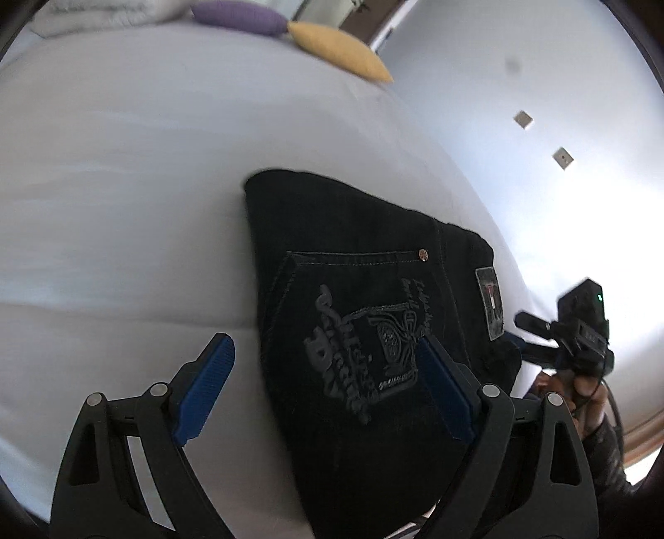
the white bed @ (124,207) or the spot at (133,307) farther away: The white bed @ (124,207)
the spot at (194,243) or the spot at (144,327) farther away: The spot at (194,243)
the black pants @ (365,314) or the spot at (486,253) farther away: The spot at (486,253)
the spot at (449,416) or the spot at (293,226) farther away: The spot at (293,226)
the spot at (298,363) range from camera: 14.3 centimetres
